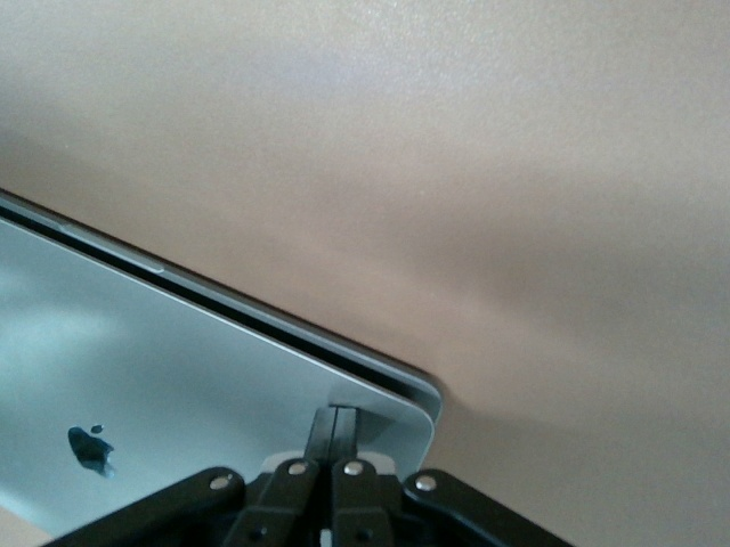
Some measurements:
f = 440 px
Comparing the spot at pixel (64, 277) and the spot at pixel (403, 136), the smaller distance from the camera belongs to the spot at pixel (403, 136).
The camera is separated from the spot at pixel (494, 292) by 15.1 cm.
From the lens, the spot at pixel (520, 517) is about 9.6 cm away.
